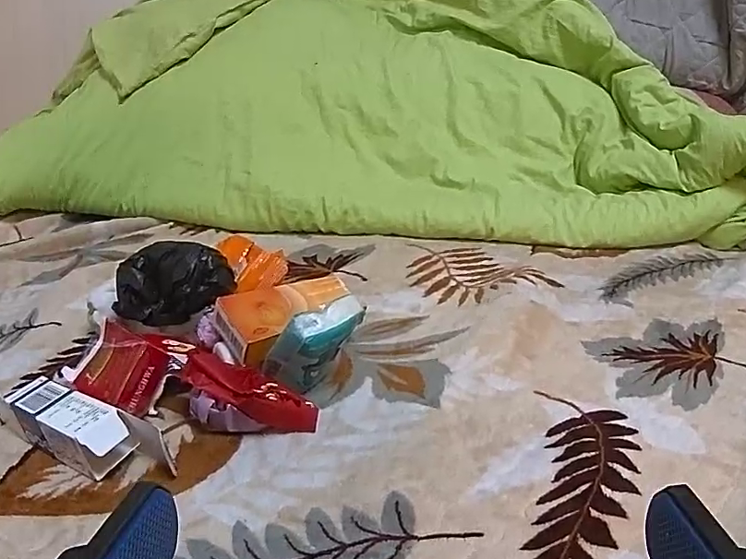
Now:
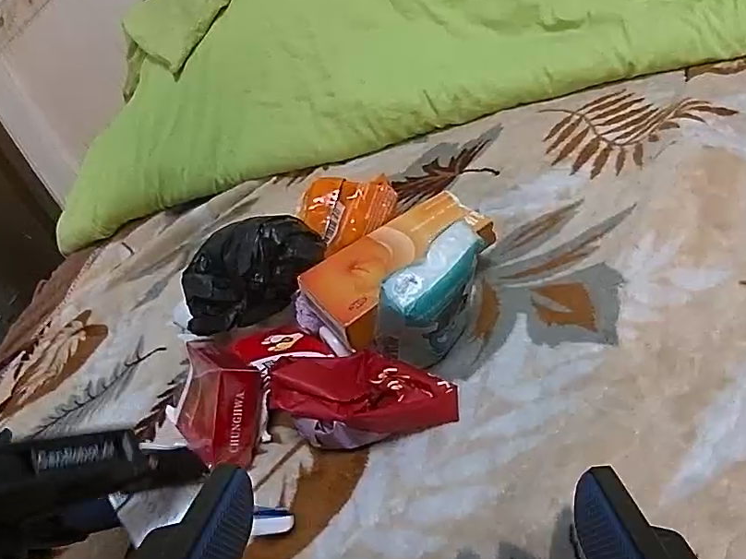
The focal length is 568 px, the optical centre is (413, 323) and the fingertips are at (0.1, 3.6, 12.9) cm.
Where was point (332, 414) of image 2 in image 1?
[228, 399]
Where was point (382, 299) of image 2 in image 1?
[289, 328]
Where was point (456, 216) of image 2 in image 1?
[345, 293]
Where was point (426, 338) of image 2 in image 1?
[302, 370]
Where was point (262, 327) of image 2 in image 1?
[161, 332]
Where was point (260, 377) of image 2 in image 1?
[170, 360]
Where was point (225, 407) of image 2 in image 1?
[137, 374]
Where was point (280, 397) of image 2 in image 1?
[191, 374]
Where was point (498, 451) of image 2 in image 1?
[344, 455]
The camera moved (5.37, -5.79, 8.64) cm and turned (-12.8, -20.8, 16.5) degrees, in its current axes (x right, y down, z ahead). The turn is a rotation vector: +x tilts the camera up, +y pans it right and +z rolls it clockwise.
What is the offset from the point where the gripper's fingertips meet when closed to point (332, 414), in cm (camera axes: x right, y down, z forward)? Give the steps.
Same point in image 1: (228, 399)
Lens distortion: small
With the camera's turn undone = (228, 399) rotated by (12.8, 20.8, -16.5) degrees = (449, 289)
Parallax in y = 289 - 414 = -125 px
Pixels from centre = 289 - 323 = -34 px
Depth = (focal length * move down - pixels from centre * move ahead) / parallax = (568 * (-5.79) - (-34) * 8.64) / (-125) = (-3288.72 - (-293.76)) / (-125) = -2994.96 / (-125) = 24.0 cm
Right of the camera = (x - centre x) * depth / focal length = (332 - 413) * 24.0 / 568 = -3.4 cm
Down from the camera = (y - centre y) * depth / focal length = (414 - 323) * 24.0 / 568 = 3.8 cm
From the fingertips = (right, down, depth) - fingertips = (-3.4, 3.8, 24.0) - (0.1, 3.6, 12.9) = (-3.5, 0.2, 11.1) cm
Between the fingers? no
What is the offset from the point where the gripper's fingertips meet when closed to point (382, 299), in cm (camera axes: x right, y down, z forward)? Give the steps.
Same point in image 1: (289, 328)
Lens distortion: small
With the camera's turn undone = (289, 328) rotated by (12.8, 20.8, -16.5) degrees = (483, 206)
Parallax in x = 483 - 382 = 101 px
Pixels from centre = 483 - 413 = 70 px
Depth = (focal length * move right - pixels from centre * move ahead) / parallax = (568 * 5.37 - 70 * 8.64) / 101 = (3050.16 - 604.8) / 101 = 2445.36 / 101 = 24.2 cm
Right of the camera = (x - centre x) * depth / focal length = (382 - 413) * 24.2 / 568 = -1.3 cm
Down from the camera = (y - centre y) * depth / focal length = (299 - 323) * 24.2 / 568 = -1.0 cm
From the fingertips = (right, down, depth) - fingertips = (-1.3, -1.0, 24.2) - (0.1, 3.6, 12.9) = (-1.4, -4.6, 11.3) cm
Between the fingers? no
